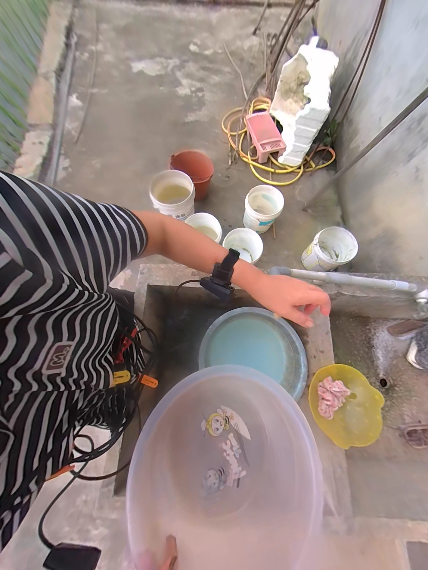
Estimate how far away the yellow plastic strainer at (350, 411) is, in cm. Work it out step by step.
Edge pixels: (346, 364), (346, 449)
Actual size ~ 23.1 cm
Apparent size = 449 - 364 = 85 px
Focal length ~ 180 px
Depth = focal length * actual size / apparent size = 180 * 23.1 / 85 = 48.9 cm
